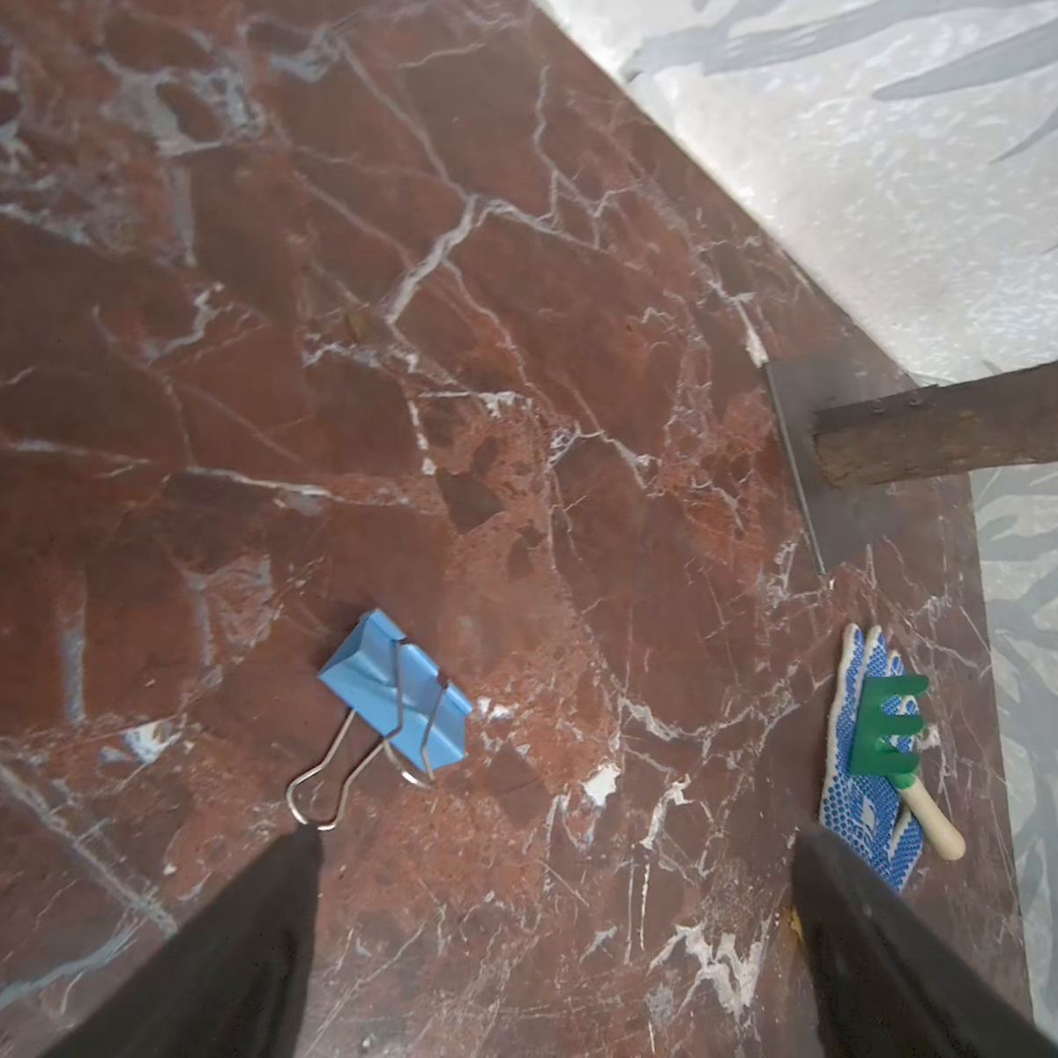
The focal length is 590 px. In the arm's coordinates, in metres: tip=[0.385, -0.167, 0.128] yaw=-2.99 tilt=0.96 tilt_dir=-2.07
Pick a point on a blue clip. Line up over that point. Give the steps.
Blue clip: at (398, 700)
Where the gripper would land: (299, 774)
Gap right in the image ≈ 0.020 m
Gap up in the image ≈ 0.021 m
Image right, in the arm's axes = (cos(yaw), sin(yaw)) = (cos(-2.99), sin(-2.99)) = (-0.989, -0.151)
Image up, in the arm's axes = (-sin(yaw), cos(yaw)) = (0.151, -0.989)
Move = gap right · image right + gap up · image up = 0.020 · (-0.989, -0.151) + 0.021 · (0.151, -0.989) = (-0.017, -0.024) m
Goal = tip + move = (0.385, -0.167) + (-0.017, -0.024) = (0.368, -0.191) m
Distance to move = √((-0.017)² + (-0.024)²) = 0.029 m
Lined up to begin with (within 0.02 m)? 0.029 ≥ 0.02, so no
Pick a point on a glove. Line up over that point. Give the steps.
Glove: at (861, 799)
Where the gripper would land: (299, 774)
Gap right in the image ≈ 0.362 m
Gap up in the image ≈ -0.045 m
Image right, in the arm's axes = (cos(yaw), sin(yaw)) = (cos(-2.99), sin(-2.99)) = (-0.989, -0.151)
Image up, in the arm's axes = (-sin(yaw), cos(yaw)) = (0.151, -0.989)
Move = gap right · image right + gap up · image up = 0.362 · (-0.989, -0.151) + (-0.045) · (0.151, -0.989) = (-0.365, -0.010) m
Goal = tip + move = (0.385, -0.167) + (-0.365, -0.010) = (0.020, -0.177) m
Distance to move = √((-0.365)² + (-0.010)²) = 0.365 m
Lined up to begin with (within 0.02 m)? 0.365 ≥ 0.02, so no
